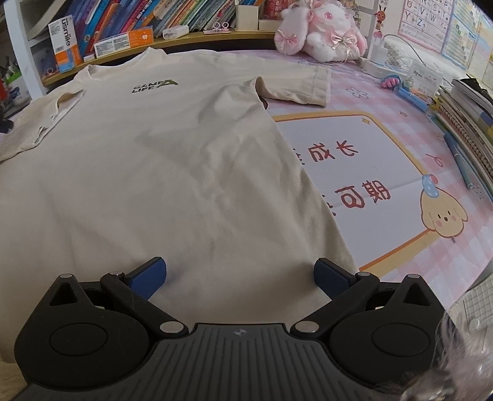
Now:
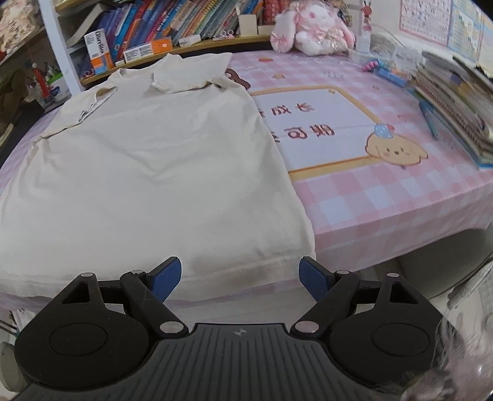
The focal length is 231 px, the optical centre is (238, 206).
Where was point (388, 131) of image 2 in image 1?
[434, 185]
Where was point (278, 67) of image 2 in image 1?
[292, 77]
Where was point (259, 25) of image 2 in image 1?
[260, 19]
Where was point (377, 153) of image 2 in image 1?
[432, 223]
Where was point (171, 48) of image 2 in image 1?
[153, 41]
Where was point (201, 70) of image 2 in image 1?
[195, 73]
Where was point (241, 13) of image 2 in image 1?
[240, 3]
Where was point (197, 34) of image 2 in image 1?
[185, 25]
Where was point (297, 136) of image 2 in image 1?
[353, 203]
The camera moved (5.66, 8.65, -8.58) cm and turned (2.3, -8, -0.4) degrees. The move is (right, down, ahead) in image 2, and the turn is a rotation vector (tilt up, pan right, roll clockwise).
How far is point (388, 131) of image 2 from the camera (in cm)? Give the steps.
In image 1: (434, 185)
Lens distortion: too large to triangulate
Depth by eye ≈ 25.4 cm
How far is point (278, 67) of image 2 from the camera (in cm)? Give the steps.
In image 1: (292, 77)
Lens distortion: too large to triangulate
Depth by eye ≈ 42.2 cm
